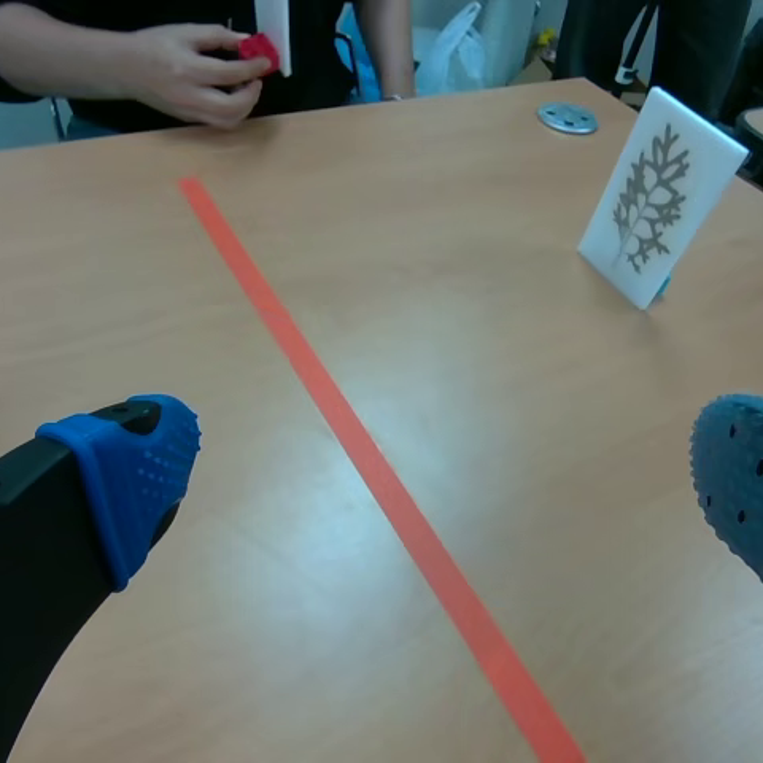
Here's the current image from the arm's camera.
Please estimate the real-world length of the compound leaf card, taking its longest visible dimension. ~0.146 metres
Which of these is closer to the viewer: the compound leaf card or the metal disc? the compound leaf card
